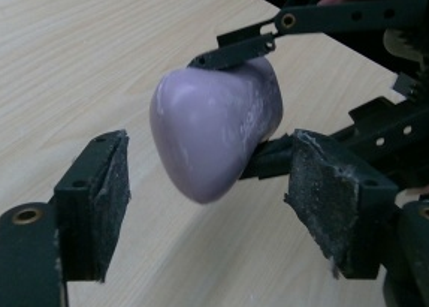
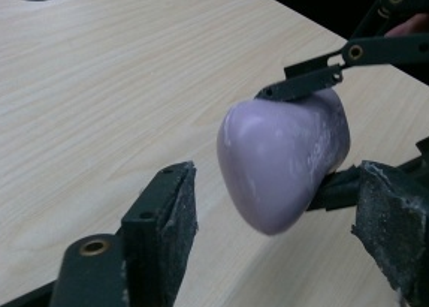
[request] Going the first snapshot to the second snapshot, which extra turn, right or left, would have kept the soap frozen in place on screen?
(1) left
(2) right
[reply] (2) right
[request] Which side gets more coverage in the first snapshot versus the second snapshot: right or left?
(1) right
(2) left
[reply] (1) right
